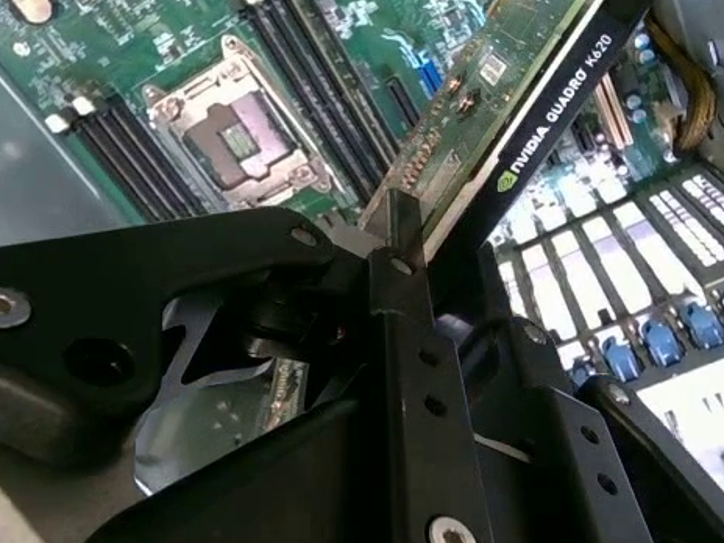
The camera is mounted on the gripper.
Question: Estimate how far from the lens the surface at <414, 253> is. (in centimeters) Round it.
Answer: 13

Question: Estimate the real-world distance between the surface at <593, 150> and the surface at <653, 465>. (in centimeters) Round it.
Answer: 29

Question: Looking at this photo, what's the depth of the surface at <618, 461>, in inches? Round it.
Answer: 3

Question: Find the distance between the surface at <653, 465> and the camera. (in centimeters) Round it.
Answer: 10

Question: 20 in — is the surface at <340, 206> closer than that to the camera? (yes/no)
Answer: yes

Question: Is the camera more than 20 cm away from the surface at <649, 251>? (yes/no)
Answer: yes

